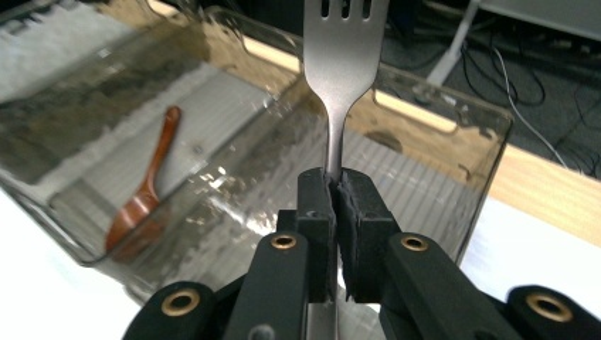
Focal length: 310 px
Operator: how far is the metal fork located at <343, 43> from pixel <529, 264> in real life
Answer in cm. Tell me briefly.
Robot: It's about 25.8 cm.
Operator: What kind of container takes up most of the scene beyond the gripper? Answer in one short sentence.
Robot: It is a see-through plastic bin with separate compartments.
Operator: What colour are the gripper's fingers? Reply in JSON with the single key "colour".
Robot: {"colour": "black"}
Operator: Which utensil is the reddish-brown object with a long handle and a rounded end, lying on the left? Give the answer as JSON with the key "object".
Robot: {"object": "spoon"}
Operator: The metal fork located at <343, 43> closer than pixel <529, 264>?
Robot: yep
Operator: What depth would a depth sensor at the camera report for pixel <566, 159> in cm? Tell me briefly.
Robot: Close to 116.1 cm.
